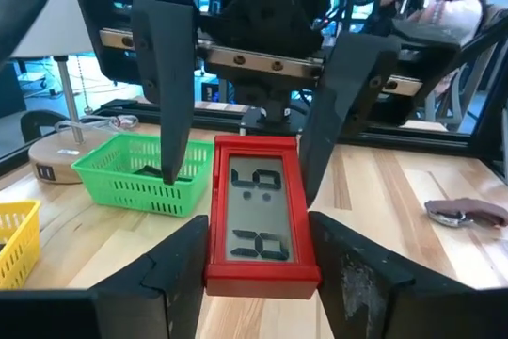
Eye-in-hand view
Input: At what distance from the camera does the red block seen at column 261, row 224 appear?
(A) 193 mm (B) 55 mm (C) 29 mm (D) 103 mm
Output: D
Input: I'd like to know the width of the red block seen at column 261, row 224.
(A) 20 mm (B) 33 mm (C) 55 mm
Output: B
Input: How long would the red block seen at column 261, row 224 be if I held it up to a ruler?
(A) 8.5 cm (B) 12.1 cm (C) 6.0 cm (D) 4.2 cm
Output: C
